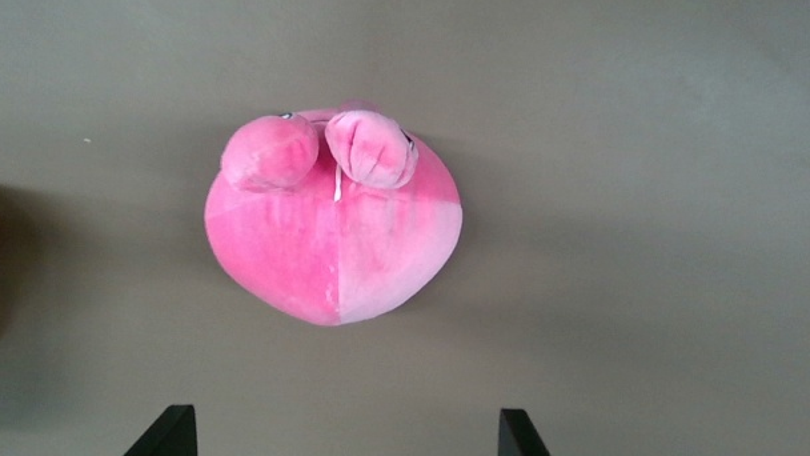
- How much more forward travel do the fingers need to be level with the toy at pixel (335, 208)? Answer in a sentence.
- The toy at pixel (335, 208) lies ahead of the gripper tips, along the gripper axis, by 6.3 in.
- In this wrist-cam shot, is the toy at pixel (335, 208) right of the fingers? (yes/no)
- no
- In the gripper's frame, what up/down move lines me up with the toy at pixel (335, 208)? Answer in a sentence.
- The up/down offset of the toy at pixel (335, 208) from the tool axis, in the gripper's frame, is 2.2 in up.
